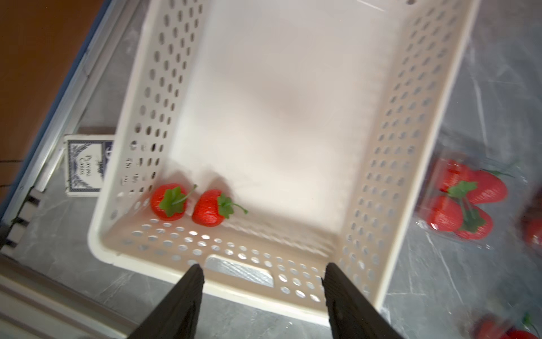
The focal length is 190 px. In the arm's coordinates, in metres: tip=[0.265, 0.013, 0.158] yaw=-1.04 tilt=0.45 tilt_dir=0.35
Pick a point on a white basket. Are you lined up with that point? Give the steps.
White basket: pixel (303, 119)
Where the gripper would land: (256, 207)
Error right in the picture ≈ 0.060 m
Error up in the picture ≈ 0.103 m
Picture right, in the arm's axes = (cos(yaw), sin(yaw)) = (cos(-1.04), sin(-1.04)) = (0.506, -0.862)
Picture up, in the arm's axes = (-sin(yaw), cos(yaw)) = (0.862, 0.506)
Move = error right * picture right + error up * picture up = 0.060 * (0.506, -0.862) + 0.103 * (0.862, 0.506) = (0.119, 0.000) m
New position = tip + move = (0.265, 0.013) + (0.119, 0.000) = (0.384, 0.013) m
Length of the move = sqrt(0.119^2 + 0.000^2) = 0.119 m
Lined up (within 0.02 m)? 0.119 >= 0.02, so no
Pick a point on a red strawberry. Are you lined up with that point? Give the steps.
Red strawberry: pixel (445, 218)
Where the gripper would land: (256, 207)
Error right in the picture ≈ 0.214 m
Error up in the picture ≈ -0.009 m
Picture right, in the arm's axes = (cos(yaw), sin(yaw)) = (cos(-1.04), sin(-1.04)) = (0.506, -0.862)
Picture up, in the arm's axes = (-sin(yaw), cos(yaw)) = (0.862, 0.506)
Move = error right * picture right + error up * picture up = 0.214 * (0.506, -0.862) + (-0.009) * (0.862, 0.506) = (0.101, -0.189) m
New position = tip + move = (0.265, 0.013) + (0.101, -0.189) = (0.366, -0.176) m
Length of the move = sqrt(0.101^2 + (-0.189)^2) = 0.214 m
Lined up (within 0.02 m)? 0.214 >= 0.02, so no
